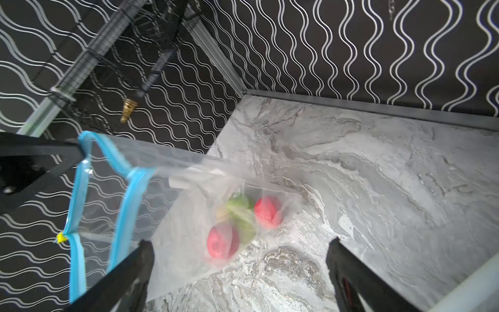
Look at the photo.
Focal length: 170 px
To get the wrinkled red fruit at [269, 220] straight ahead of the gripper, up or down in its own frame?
Move down.
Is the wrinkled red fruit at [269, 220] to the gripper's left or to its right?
My answer: right.
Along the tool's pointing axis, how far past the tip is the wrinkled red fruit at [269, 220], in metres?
That'd be 0.201 metres.
